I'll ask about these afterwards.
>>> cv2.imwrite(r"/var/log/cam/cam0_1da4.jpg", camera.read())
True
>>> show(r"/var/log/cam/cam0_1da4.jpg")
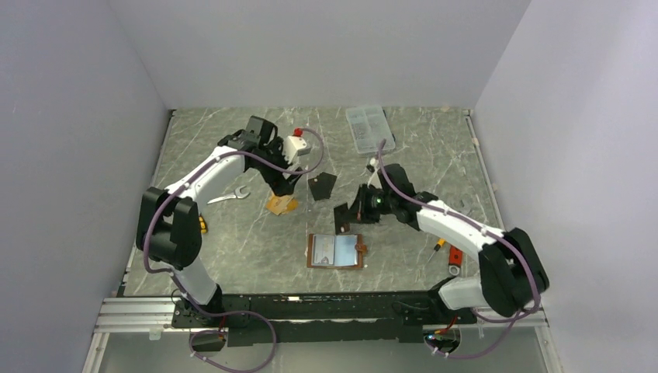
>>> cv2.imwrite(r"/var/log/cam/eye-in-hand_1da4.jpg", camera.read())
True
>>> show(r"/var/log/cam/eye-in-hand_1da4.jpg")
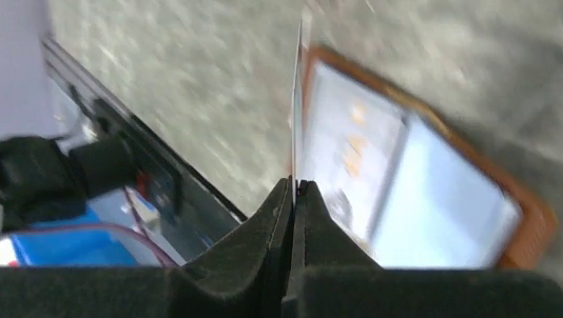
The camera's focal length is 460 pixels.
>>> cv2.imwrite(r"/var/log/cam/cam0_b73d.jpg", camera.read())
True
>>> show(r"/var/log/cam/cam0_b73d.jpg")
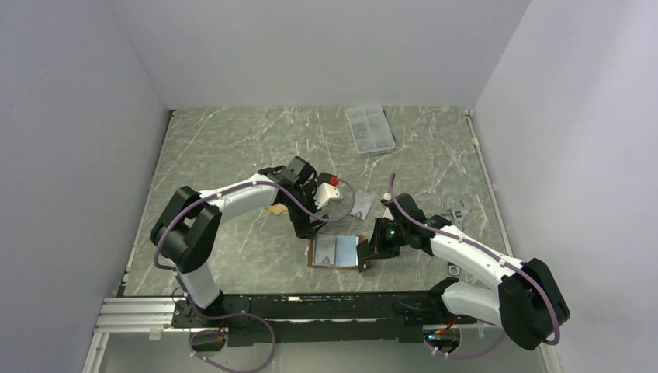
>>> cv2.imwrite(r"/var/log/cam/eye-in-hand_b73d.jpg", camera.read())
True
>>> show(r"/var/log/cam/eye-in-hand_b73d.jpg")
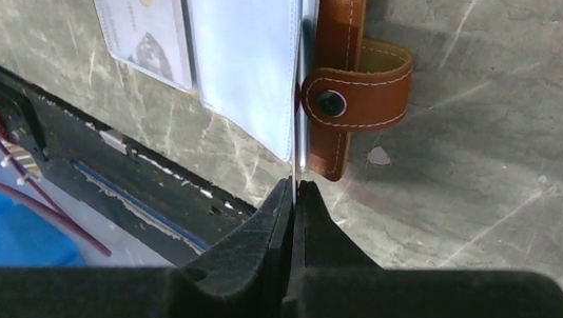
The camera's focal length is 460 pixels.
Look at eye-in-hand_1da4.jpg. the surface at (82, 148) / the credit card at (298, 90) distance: 31 cm
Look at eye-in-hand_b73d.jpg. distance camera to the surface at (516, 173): 14 cm
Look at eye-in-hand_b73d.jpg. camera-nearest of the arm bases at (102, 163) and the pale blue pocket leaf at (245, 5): The pale blue pocket leaf
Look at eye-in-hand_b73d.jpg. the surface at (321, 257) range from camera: 8 cm
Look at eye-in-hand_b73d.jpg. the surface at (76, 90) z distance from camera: 33 cm
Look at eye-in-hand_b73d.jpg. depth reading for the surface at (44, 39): 31 cm
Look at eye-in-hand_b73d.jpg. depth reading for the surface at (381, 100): 14 cm
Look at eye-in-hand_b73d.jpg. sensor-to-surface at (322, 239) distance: 9 cm
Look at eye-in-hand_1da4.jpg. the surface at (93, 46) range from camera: 55 cm
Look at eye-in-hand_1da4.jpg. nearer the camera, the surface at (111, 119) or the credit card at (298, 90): The credit card at (298, 90)
